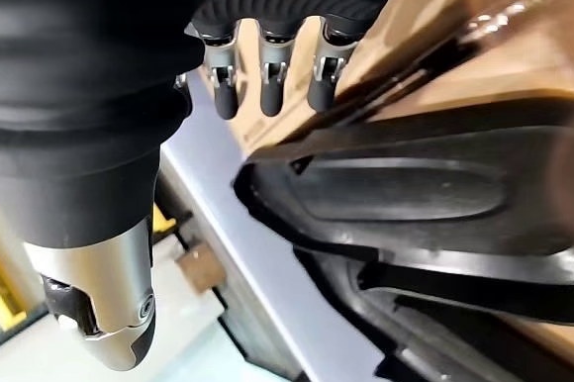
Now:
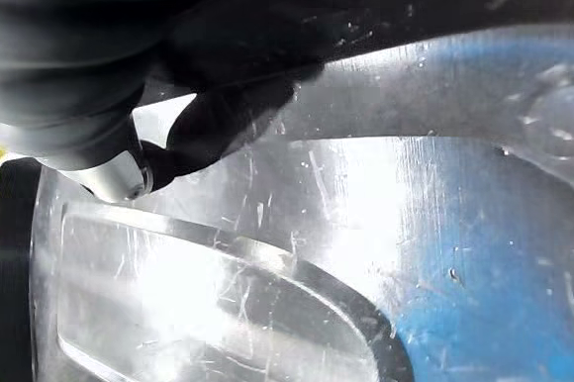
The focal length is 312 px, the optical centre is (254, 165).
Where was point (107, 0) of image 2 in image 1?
on the gripper
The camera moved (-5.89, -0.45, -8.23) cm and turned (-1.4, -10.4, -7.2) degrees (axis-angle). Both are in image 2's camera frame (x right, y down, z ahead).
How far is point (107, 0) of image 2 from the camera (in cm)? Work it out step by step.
Same point in image 1: it moves with the camera, so can't triangulate
Depth ≈ 5.0 cm
